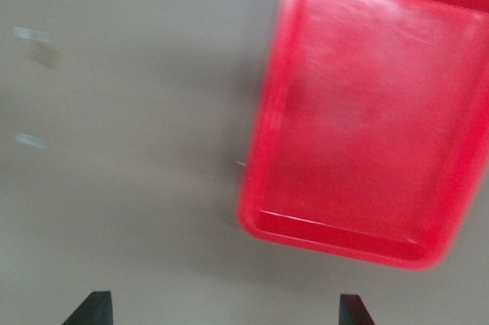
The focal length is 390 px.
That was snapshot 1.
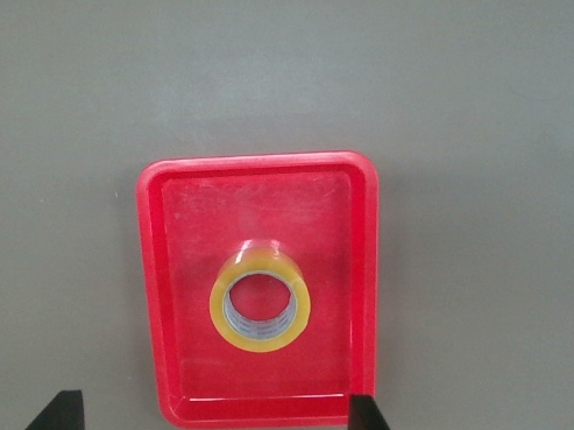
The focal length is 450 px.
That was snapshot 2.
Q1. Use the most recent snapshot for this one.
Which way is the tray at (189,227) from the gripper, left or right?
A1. left

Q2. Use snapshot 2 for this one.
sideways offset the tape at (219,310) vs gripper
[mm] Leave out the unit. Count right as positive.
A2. -20

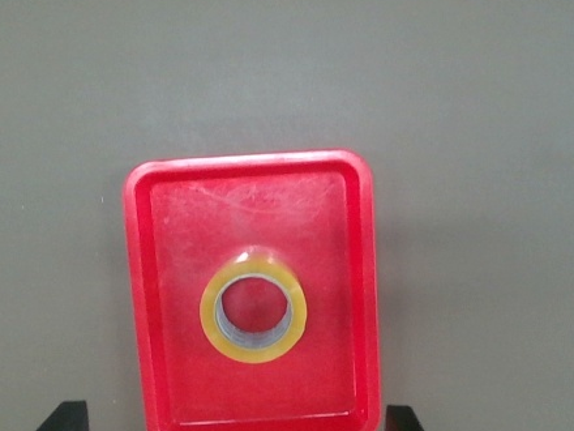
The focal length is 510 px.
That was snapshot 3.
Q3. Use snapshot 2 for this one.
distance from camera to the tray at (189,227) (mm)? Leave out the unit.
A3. 532

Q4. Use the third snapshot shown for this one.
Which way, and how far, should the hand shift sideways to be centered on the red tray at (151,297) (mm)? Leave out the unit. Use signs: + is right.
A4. -122

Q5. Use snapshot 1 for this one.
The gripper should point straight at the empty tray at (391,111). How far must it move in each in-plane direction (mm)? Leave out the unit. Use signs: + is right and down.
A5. (+171, -85)

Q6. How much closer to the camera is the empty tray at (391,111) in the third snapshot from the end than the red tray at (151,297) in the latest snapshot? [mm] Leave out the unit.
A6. 116

